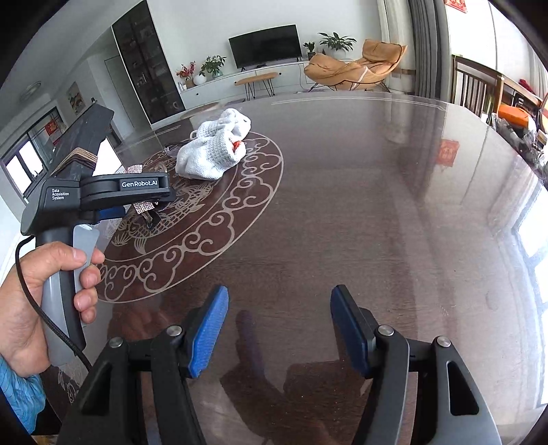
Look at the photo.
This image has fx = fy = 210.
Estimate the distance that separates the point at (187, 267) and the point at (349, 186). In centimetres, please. I get 16.2 centimetres.
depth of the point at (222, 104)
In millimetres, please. Looks like 2418 millimetres.
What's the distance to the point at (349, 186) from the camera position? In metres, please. It's roughly 0.186 metres from the lens.
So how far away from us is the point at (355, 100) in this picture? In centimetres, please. Maybe 34.9 centimetres.
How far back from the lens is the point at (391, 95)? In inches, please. The camera is 14.2 inches from the point at (391, 95).
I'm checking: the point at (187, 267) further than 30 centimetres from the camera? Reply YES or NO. NO
